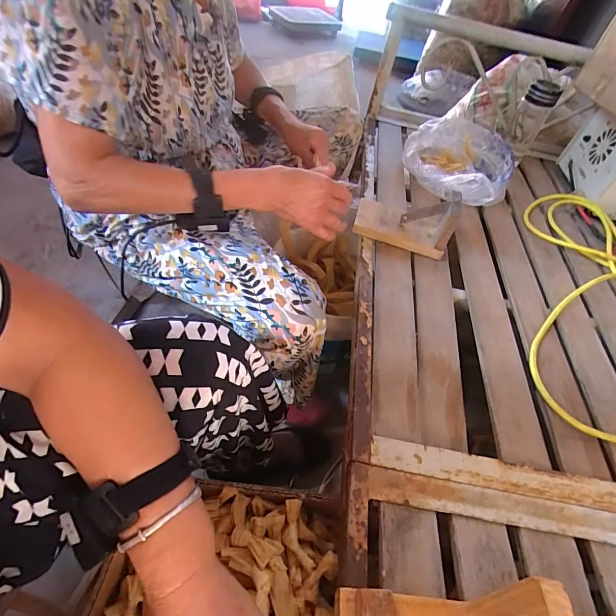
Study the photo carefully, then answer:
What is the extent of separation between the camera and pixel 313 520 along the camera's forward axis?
0.468 metres

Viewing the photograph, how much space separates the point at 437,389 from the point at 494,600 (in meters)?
0.230

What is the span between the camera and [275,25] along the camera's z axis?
2045 mm

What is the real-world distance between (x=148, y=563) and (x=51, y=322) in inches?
7.07

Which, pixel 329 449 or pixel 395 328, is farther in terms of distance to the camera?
pixel 329 449

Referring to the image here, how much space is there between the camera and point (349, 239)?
2.655ft

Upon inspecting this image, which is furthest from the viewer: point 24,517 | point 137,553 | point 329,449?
point 329,449

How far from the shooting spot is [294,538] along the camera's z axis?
426mm

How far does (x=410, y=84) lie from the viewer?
1568 mm

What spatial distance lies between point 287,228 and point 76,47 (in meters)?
0.457

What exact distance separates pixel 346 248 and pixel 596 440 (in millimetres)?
538

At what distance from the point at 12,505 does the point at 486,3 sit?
2312 millimetres

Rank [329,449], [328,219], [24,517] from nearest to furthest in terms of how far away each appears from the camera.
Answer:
[24,517], [328,219], [329,449]

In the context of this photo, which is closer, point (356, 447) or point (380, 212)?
point (356, 447)

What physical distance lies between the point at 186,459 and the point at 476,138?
938 mm

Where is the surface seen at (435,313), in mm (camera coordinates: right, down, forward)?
(187, 8, 549)

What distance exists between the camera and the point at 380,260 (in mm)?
617

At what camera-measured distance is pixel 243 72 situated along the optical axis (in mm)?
710

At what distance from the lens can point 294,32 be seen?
2.036m

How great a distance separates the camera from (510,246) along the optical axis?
2.323ft

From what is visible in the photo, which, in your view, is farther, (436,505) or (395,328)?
(395,328)

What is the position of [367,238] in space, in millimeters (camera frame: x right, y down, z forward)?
(102, -118, 635)

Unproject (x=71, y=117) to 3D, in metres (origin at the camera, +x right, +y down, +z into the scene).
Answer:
(-0.237, -0.190, 0.374)
